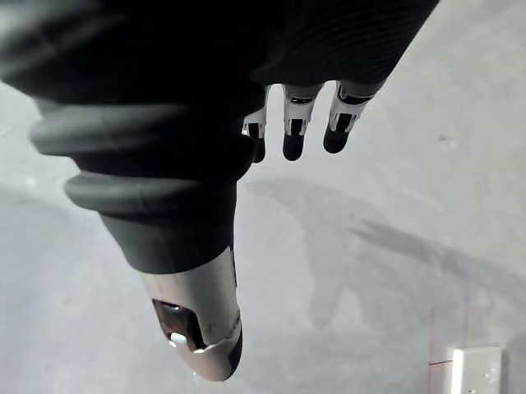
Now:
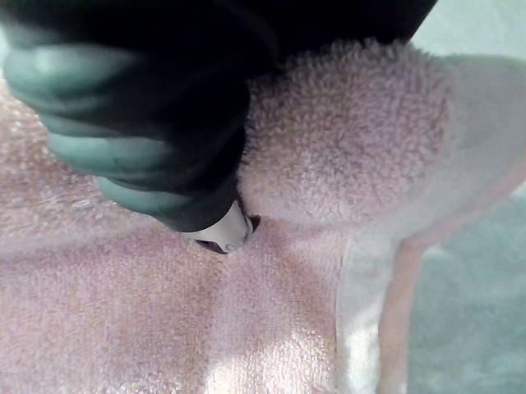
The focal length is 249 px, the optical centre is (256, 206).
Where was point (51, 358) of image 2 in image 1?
out of view
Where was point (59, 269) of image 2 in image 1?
out of view
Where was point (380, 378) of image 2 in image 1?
out of view
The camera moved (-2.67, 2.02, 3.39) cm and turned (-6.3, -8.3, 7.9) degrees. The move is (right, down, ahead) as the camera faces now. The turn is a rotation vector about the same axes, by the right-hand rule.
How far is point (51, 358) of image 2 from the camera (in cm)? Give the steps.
In image 1: out of view, so can't triangulate
Estimated depth: about 10.4 cm
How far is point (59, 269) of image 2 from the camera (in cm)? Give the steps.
In image 1: out of view, so can't triangulate
Estimated depth: about 10.8 cm
